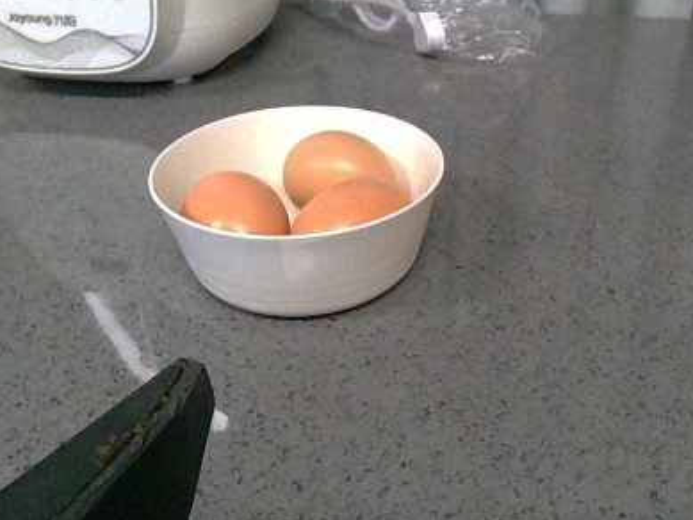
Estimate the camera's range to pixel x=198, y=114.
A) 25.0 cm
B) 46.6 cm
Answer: B) 46.6 cm
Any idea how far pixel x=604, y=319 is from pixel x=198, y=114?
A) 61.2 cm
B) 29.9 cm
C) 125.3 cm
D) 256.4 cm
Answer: B) 29.9 cm
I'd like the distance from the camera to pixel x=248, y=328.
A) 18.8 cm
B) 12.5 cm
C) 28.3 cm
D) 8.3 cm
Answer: C) 28.3 cm
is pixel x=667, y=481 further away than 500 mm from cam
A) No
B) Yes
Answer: A) No
